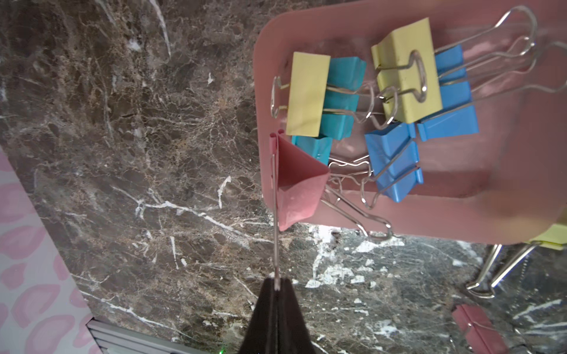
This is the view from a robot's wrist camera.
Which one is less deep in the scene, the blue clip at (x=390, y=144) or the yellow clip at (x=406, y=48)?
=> The yellow clip is nearer.
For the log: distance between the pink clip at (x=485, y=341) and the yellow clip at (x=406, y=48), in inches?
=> Somewhere around 8.9 in.
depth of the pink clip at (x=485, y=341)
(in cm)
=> About 16.4 cm from the camera.
